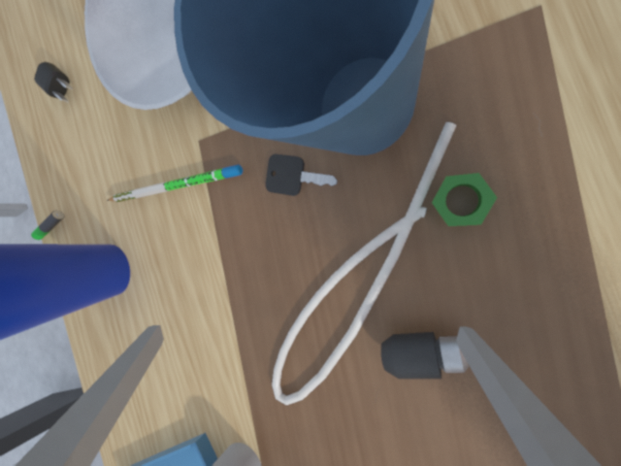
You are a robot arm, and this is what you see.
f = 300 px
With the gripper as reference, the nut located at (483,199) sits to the right.
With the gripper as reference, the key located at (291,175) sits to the left.
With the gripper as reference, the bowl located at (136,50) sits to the left.
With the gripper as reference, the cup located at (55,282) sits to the left.
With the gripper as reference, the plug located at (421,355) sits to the right.
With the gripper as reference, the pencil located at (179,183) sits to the left.
